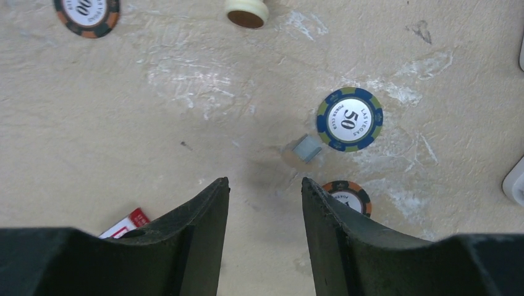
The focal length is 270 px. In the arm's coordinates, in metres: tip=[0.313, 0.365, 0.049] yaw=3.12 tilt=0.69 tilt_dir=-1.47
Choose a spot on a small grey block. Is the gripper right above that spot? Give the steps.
Small grey block: pixel (306, 148)
Where the gripper would land: (268, 184)
Offset right in the image ≈ 0.024 m
Offset up in the image ≈ 0.026 m
Image right, in the arm's axes = (cos(yaw), sin(yaw)) = (cos(3.12), sin(3.12)) = (-1.000, 0.022)
Image up, in the arm's axes = (-sin(yaw), cos(yaw)) = (-0.022, -1.000)
Move = offset right * image right + offset up * image up = 0.024 * (-1.000, 0.022) + 0.026 * (-0.022, -1.000) = (-0.025, -0.025) m
Goal = tip + move = (0.313, 0.365) + (-0.025, -0.025) = (0.288, 0.340) m
Length of the move = sqrt((-0.025)^2 + (-0.025)^2) = 0.035 m
Lined up (within 0.02 m)? 0.035 >= 0.02, so no
